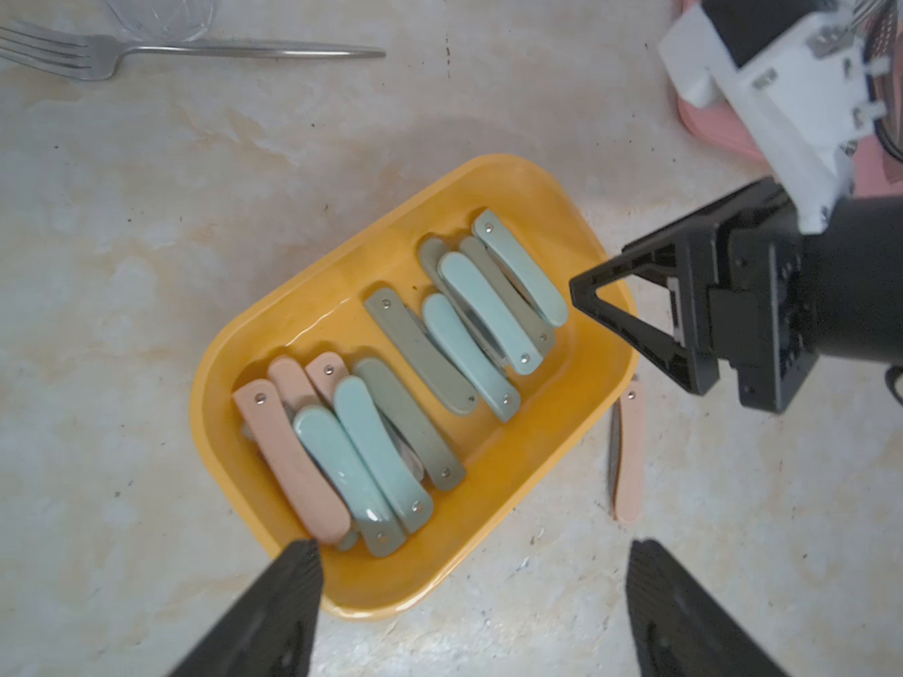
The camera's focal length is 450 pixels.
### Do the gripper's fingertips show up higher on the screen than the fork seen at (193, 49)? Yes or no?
No.

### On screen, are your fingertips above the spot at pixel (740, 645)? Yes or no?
Yes.

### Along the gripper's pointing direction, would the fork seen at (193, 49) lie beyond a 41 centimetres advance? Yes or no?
No.

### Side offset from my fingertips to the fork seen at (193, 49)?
Maybe 17.0 centimetres left.

